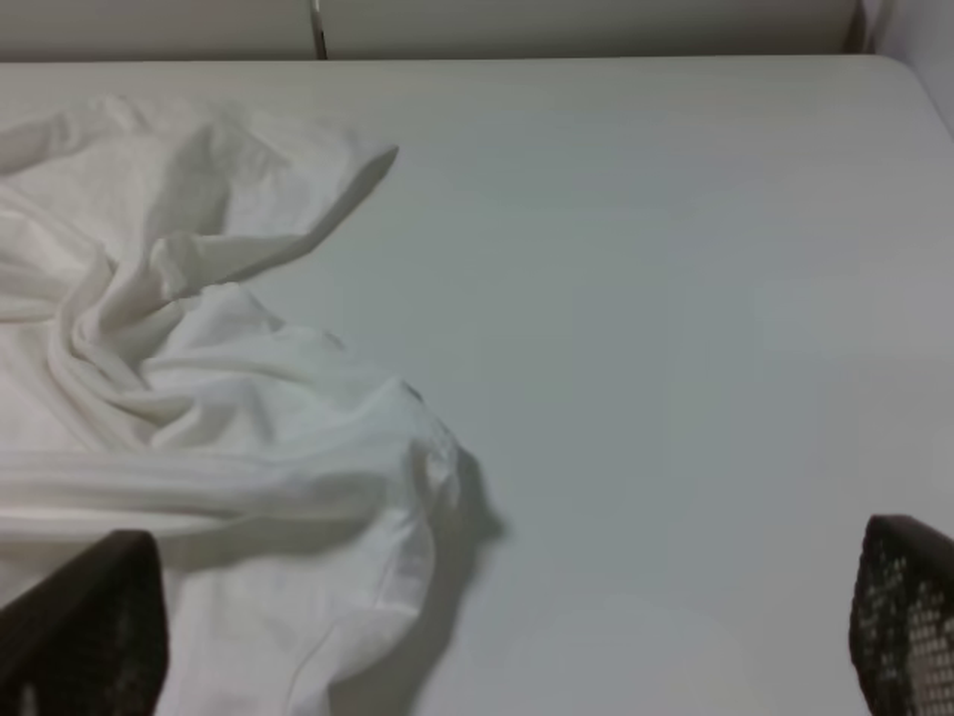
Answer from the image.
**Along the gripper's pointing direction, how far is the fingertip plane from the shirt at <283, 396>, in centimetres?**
29.2

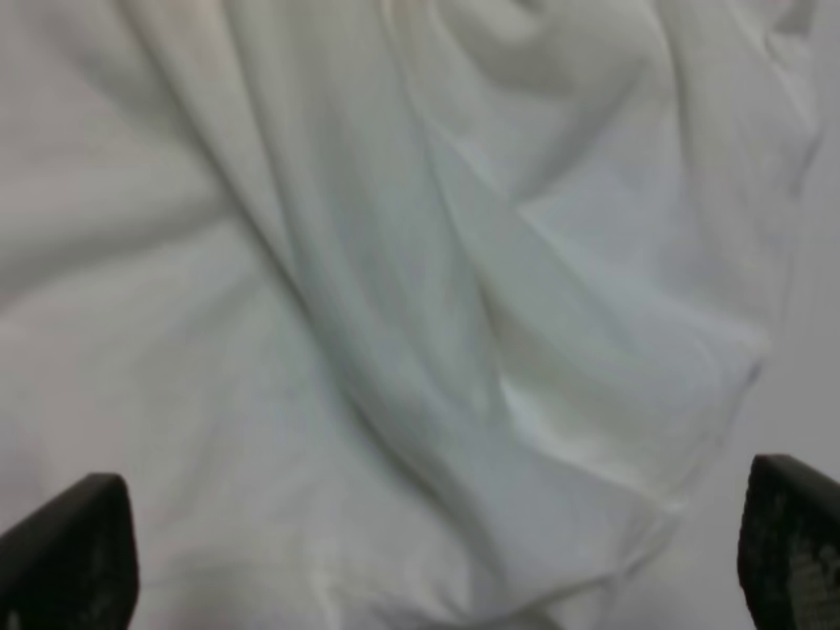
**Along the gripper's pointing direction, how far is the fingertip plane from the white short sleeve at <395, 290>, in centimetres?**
5.0

